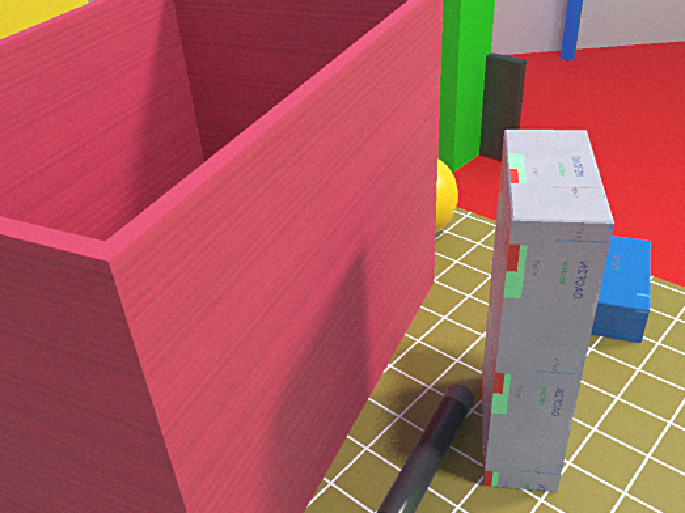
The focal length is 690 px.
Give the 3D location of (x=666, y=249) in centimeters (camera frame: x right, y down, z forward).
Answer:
(98.1, -2.1, 212.6)

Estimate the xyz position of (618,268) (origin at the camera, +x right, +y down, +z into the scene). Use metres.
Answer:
(0.194, 0.009, 0.491)

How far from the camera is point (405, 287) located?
466 millimetres

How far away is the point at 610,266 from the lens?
1.619 feet

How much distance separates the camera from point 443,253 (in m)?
0.57

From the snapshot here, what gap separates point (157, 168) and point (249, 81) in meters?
0.09

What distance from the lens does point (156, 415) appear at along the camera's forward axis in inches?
8.92

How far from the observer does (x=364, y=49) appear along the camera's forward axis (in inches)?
12.80

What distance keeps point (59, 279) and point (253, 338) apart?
9.2cm

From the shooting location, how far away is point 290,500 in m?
0.35

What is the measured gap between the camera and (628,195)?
2395mm

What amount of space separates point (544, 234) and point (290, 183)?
0.347ft

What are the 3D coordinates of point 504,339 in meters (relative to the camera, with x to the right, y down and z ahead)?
(0.075, 0.038, 0.320)

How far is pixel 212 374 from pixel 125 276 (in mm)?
70

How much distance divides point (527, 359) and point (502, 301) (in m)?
0.03

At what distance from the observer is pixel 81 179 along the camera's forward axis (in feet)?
1.44

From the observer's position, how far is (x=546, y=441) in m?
0.35
